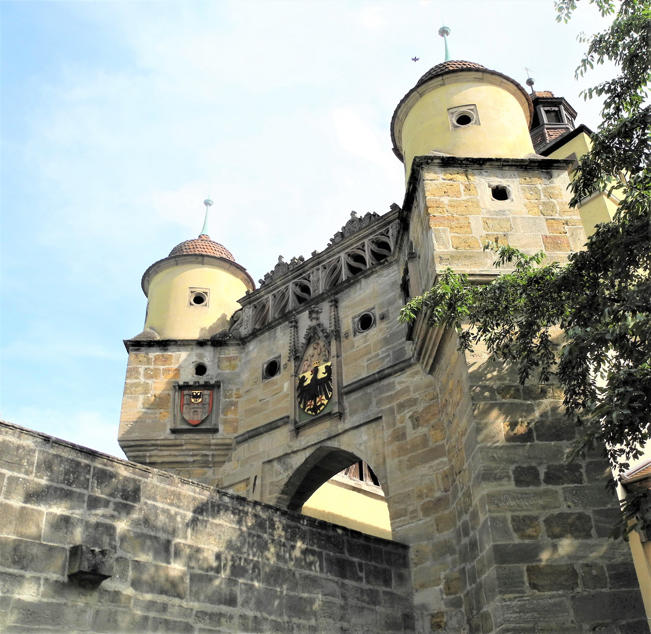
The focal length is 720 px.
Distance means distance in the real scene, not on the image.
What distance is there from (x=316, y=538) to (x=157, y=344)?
6179 mm

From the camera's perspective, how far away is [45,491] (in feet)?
17.8

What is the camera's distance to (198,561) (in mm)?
6211

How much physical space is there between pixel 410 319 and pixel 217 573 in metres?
3.82

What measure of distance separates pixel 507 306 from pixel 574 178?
1.42 meters

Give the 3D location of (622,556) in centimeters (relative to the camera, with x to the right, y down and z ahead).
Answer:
(266, 214, 643)

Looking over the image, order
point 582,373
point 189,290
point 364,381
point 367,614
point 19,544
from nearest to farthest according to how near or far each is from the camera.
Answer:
point 19,544 < point 582,373 < point 367,614 < point 364,381 < point 189,290

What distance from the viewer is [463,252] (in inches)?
335

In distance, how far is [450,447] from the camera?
8.48 m

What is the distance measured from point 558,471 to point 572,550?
2.45ft

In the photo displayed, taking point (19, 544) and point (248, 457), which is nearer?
point (19, 544)

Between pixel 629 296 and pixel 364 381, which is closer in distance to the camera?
pixel 629 296

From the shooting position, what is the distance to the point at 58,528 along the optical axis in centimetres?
539

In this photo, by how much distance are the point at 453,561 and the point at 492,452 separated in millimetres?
1772

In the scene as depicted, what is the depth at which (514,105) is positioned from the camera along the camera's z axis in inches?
436

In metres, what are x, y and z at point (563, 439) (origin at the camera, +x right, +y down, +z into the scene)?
(2.34, 1.20, 7.05)

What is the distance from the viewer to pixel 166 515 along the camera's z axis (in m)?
6.16

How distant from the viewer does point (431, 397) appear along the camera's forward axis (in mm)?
9281

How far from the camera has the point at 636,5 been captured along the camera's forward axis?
619 cm

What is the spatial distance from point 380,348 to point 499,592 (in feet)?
15.2

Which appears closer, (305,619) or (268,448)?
(305,619)

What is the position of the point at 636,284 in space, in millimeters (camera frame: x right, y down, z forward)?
(2593, -272, 6004)

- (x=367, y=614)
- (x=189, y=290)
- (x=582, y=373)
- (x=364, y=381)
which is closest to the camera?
(x=582, y=373)
